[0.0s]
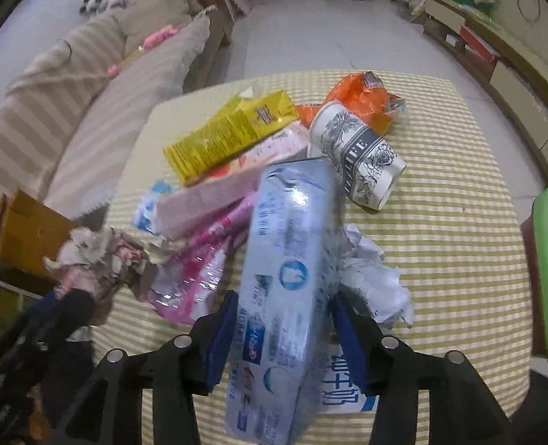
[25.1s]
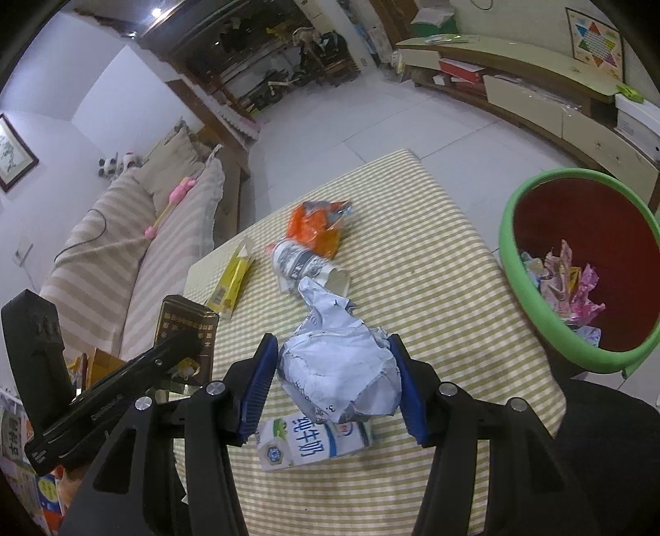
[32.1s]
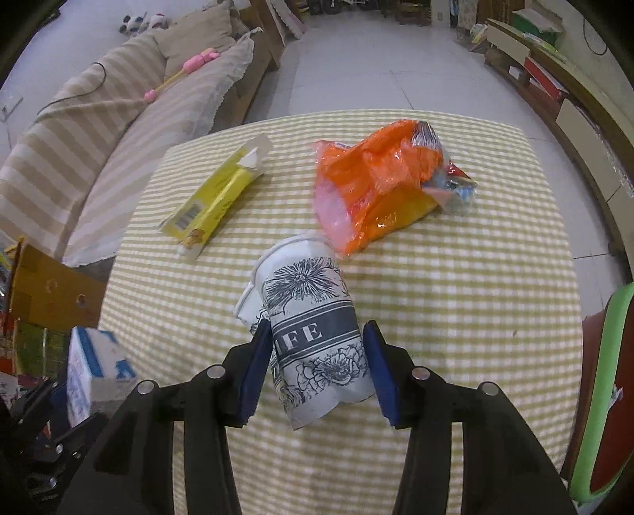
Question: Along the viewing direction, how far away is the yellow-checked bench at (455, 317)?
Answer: roughly 14.4 centimetres

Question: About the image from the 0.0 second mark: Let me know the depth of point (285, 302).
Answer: roughly 9.6 centimetres

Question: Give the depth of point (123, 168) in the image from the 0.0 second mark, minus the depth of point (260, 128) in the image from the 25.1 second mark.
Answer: -240.0 centimetres

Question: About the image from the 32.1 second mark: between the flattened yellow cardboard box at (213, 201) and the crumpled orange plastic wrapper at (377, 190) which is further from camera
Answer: the flattened yellow cardboard box

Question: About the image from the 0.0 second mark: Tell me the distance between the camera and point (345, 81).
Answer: roughly 19.8 centimetres

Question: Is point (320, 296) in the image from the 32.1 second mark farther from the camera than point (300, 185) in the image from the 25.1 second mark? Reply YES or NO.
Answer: NO

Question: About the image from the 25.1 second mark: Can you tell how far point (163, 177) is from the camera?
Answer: roughly 131.6 centimetres

